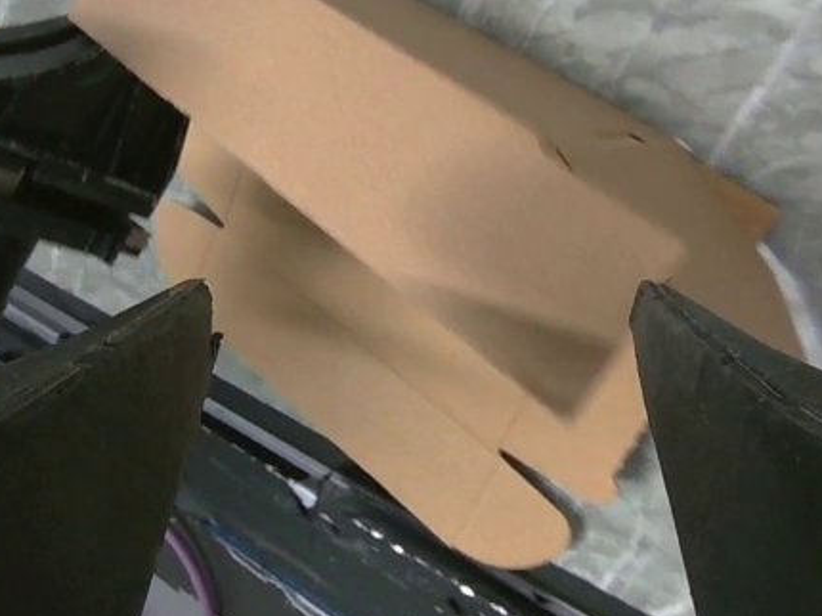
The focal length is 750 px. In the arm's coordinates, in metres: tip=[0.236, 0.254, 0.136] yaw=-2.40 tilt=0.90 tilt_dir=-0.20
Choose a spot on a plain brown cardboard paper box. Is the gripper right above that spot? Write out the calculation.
Plain brown cardboard paper box: pixel (454, 255)
Where the gripper would land: (497, 271)
Gap right in the image ≈ -0.011 m
Gap up in the image ≈ 0.002 m
Image right, in the arm's axes = (cos(yaw), sin(yaw)) = (cos(-2.40), sin(-2.40)) = (-0.737, -0.675)
Image up, in the arm's axes = (-sin(yaw), cos(yaw)) = (0.675, -0.737)
Move = gap right × image right + gap up × image up = -0.011 × (-0.737, -0.675) + 0.002 × (0.675, -0.737) = (0.009, 0.006) m
New position = tip + move = (0.236, 0.254) + (0.009, 0.006) = (0.245, 0.260) m
Distance to move = √(0.009² + 0.006²) = 0.011 m
Lined up (within 0.02 m)? 0.011 < 0.02, so yes
